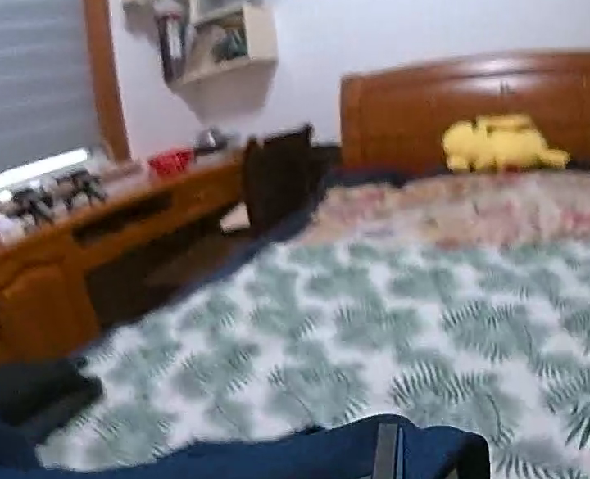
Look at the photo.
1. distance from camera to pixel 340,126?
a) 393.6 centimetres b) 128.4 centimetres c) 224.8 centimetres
c) 224.8 centimetres
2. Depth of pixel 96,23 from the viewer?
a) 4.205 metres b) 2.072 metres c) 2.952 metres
b) 2.072 metres
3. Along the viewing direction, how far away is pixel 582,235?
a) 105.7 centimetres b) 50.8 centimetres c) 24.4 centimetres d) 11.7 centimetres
a) 105.7 centimetres
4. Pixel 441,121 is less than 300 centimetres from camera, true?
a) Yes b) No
a) Yes
